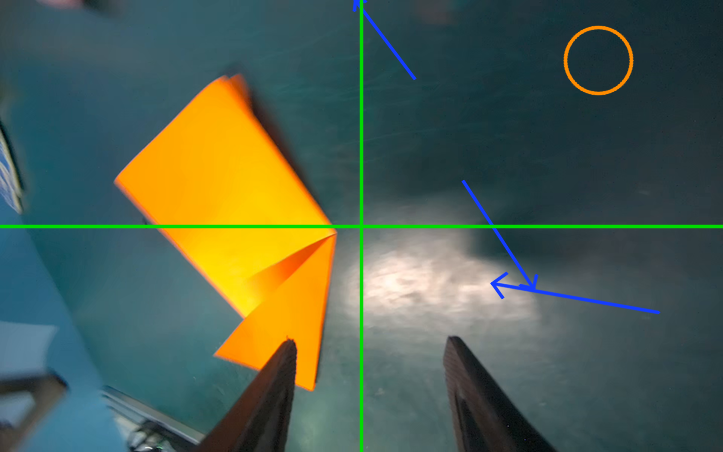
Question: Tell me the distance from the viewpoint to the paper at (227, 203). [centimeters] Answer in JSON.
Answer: {"estimate_cm": 15.7}

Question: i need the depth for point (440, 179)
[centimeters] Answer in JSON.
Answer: {"estimate_cm": 11.6}

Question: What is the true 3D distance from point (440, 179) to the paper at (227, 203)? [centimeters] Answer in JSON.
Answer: {"estimate_cm": 12.7}

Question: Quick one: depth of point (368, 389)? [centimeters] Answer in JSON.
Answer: {"estimate_cm": 17.8}

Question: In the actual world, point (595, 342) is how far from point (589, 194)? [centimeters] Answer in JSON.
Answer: {"estimate_cm": 6.1}

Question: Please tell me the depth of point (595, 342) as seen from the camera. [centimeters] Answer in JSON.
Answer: {"estimate_cm": 10.6}

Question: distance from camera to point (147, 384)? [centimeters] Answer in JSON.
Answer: {"estimate_cm": 41.8}

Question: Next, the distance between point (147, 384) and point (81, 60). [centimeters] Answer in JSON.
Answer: {"estimate_cm": 45.3}

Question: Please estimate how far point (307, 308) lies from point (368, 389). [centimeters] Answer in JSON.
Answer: {"estimate_cm": 7.0}

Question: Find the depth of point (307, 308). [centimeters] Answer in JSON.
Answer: {"estimate_cm": 17.4}

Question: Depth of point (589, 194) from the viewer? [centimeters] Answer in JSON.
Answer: {"estimate_cm": 9.4}

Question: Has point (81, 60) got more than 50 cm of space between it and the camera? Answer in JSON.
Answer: {"estimate": false}

